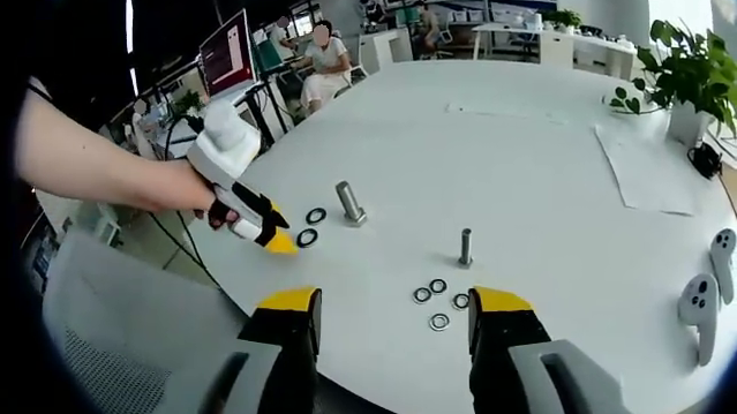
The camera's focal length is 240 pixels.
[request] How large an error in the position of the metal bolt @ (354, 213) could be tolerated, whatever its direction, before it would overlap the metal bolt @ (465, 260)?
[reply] about 144 millimetres
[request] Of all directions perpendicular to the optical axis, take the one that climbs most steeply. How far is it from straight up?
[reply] about 42 deg
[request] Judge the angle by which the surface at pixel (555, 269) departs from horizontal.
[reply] about 0 deg
